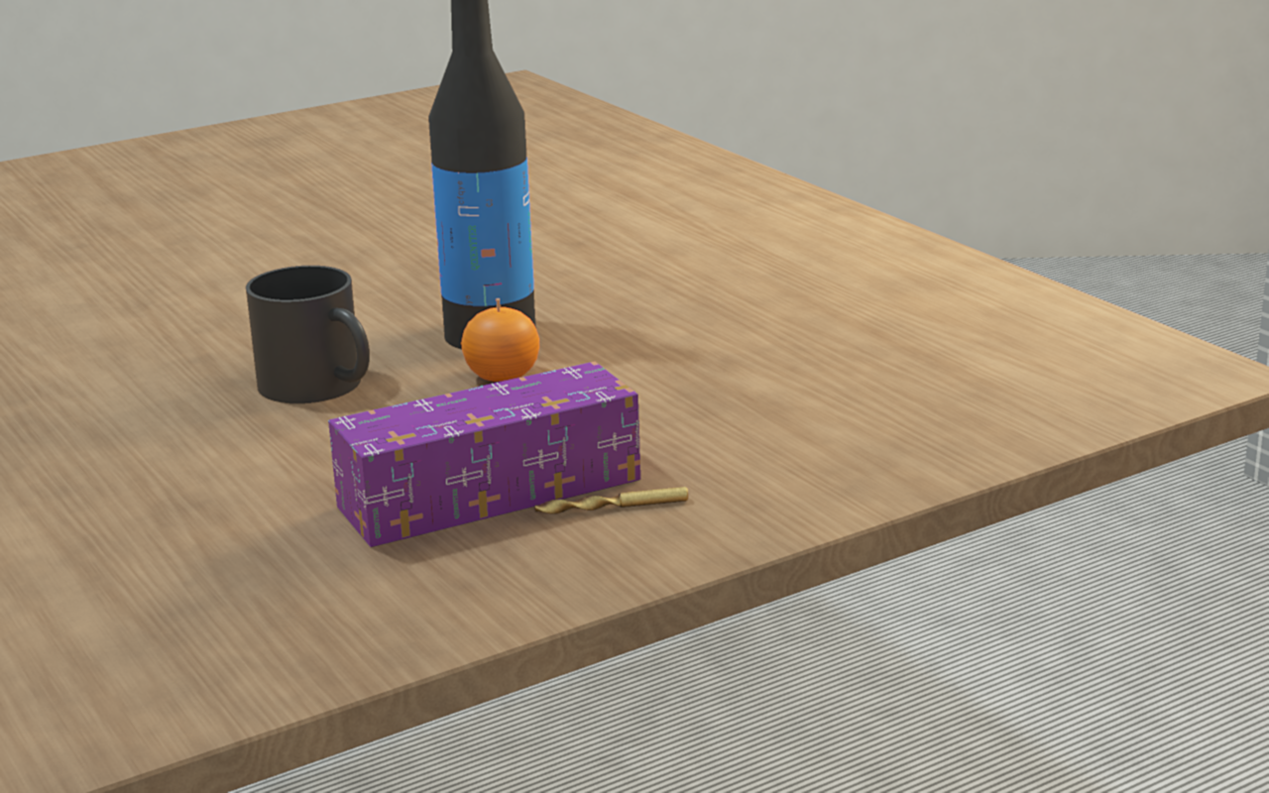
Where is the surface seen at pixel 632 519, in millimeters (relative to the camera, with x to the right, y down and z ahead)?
(-2, 82, 1269)

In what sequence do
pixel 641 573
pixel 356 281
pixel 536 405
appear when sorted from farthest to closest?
pixel 356 281
pixel 536 405
pixel 641 573

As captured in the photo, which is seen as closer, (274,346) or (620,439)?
(620,439)

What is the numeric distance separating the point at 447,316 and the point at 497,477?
1.028 ft

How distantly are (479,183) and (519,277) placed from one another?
0.09m

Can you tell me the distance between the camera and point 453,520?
4.150 feet

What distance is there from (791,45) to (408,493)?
3.21 meters

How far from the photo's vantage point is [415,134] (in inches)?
84.33

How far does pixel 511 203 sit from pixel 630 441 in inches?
11.24

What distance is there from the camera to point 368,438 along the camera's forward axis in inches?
48.88

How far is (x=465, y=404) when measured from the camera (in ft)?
4.22

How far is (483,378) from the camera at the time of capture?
1480mm

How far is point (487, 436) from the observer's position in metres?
1.25

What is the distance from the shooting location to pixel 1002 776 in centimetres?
259.9

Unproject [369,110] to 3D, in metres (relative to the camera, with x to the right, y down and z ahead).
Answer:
(-0.310, -0.335, 2.241)

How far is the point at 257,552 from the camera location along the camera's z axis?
4.075 feet

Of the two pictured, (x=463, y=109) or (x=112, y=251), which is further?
(x=112, y=251)
